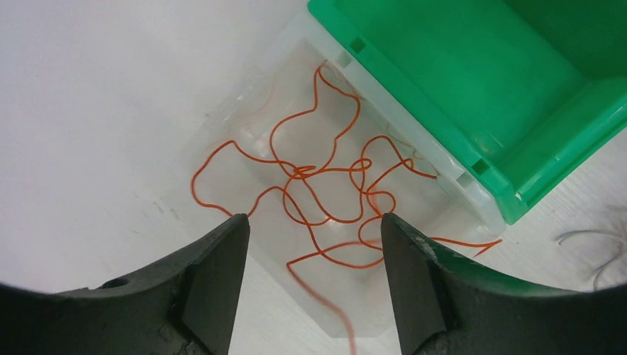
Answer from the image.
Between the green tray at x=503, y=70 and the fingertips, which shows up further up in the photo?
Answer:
the green tray at x=503, y=70
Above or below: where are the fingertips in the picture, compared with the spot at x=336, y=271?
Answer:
above
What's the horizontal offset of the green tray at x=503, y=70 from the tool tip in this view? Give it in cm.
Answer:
right 13.4 centimeters
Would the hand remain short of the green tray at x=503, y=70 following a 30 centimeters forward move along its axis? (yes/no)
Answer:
no
